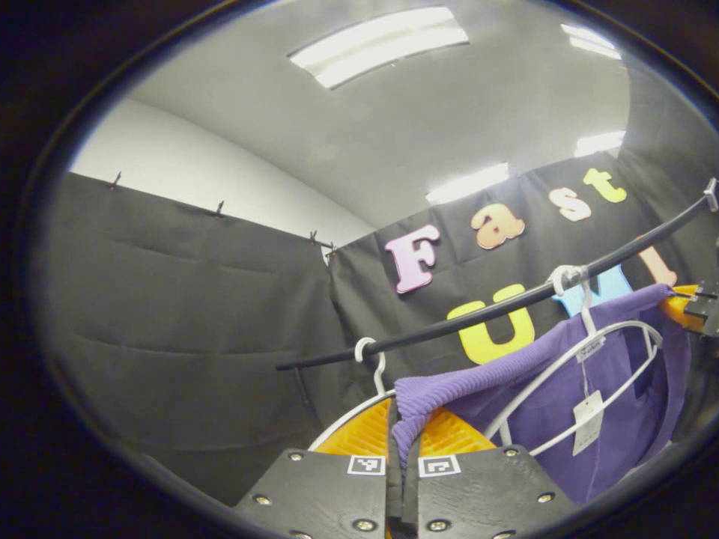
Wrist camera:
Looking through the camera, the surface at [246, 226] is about 3.9 feet away.
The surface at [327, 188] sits 8.2 feet from the camera.
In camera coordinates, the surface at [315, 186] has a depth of 7.9 feet.
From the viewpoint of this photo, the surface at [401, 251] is 3.9 feet away.
